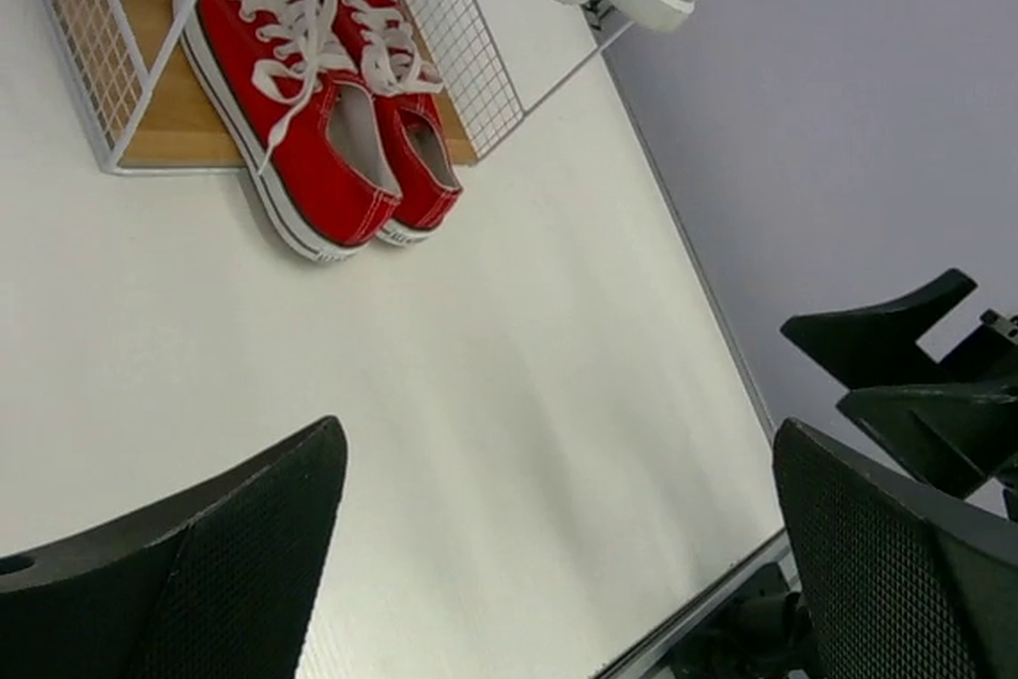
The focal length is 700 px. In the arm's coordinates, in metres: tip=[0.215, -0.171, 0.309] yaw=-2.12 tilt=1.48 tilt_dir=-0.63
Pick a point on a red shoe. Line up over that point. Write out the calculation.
Red shoe: at (292, 97)
Spot straight below the gripper: (151, 630)
Gap right in the picture: about -0.026 m (measured parallel to the ground, though from here the point appears right of the landing spot)
Gap up in the picture: about 0.303 m
Picture right, in the arm's axes = (cos(yaw), sin(yaw)) = (cos(-2.12), sin(-2.12)) = (-0.522, -0.853)
Picture up, in the arm's axes = (-sin(yaw), cos(yaw)) = (0.853, -0.522)
Move = gap right * picture right + gap up * picture up = -0.026 * (-0.522, -0.853) + 0.303 * (0.853, -0.522) = (0.272, -0.136) m
Target = tip + move = (0.215, -0.171) + (0.272, -0.136) = (0.487, -0.307) m
Distance to move = sqrt(0.272^2 + (-0.136)^2) = 0.304 m
Already lined up (within 0.02 m)? 0.304 >= 0.02, so no
